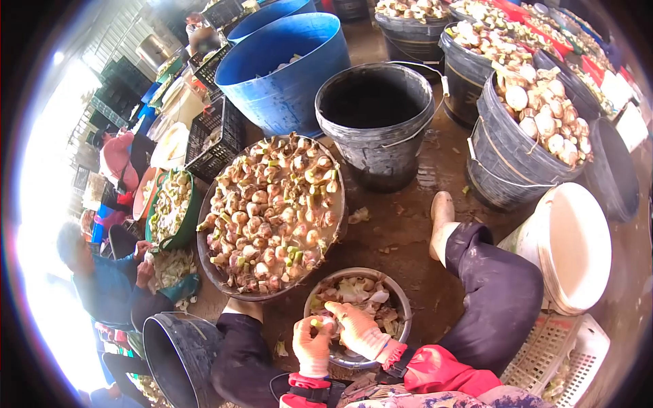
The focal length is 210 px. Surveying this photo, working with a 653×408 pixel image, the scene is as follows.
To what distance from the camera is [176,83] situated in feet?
4.286

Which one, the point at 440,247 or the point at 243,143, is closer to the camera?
the point at 440,247

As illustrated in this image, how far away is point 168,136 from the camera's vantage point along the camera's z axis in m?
1.034

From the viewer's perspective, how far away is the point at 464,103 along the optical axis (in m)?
0.673

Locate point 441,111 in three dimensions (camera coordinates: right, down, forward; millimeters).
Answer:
(457, -469, 854)

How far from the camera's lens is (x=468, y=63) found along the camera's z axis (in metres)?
0.471

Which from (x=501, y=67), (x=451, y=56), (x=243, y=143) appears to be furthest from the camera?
(x=243, y=143)

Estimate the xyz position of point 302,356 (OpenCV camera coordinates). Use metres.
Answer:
(-0.086, 0.289, 0.338)

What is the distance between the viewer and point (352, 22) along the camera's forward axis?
144.2 centimetres

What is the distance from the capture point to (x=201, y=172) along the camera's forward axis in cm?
97.5

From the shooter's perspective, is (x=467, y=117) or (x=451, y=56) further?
(x=467, y=117)

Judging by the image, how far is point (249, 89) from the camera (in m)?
0.617

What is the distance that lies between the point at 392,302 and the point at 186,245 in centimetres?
113.3

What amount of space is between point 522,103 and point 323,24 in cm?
97.2

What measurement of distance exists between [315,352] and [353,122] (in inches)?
26.22

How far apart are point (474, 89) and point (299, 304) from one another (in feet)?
3.314

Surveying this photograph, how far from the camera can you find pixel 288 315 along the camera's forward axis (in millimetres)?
696

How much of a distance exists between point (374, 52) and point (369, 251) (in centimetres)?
208.9

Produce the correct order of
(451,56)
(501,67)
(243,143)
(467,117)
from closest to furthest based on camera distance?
(501,67) < (451,56) < (467,117) < (243,143)

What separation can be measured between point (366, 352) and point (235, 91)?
2.988ft

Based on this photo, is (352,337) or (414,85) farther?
(414,85)

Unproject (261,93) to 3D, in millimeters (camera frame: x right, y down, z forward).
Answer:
(-305, -423, 637)

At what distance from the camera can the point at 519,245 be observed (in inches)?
15.75
